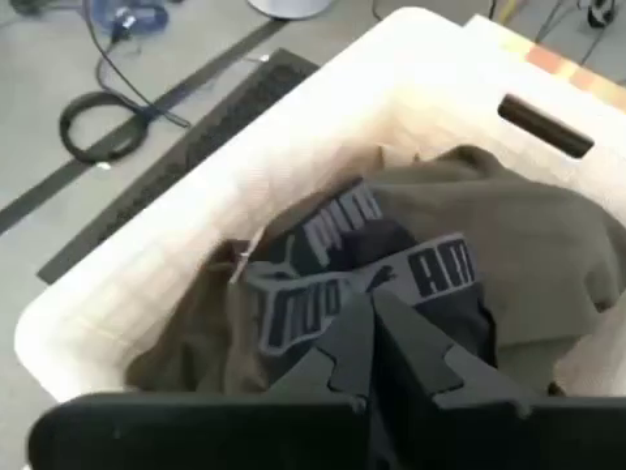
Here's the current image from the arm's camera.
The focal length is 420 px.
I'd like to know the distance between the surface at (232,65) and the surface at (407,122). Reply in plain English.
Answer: Approximately 57.9 in.
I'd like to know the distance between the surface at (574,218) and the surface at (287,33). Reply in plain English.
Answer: Approximately 70.1 in.
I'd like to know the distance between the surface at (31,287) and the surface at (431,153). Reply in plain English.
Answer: Approximately 49.6 in.
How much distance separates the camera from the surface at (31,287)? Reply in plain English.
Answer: Depth: 48.9 in.
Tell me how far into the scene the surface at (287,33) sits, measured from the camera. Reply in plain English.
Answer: Approximately 71.3 in.
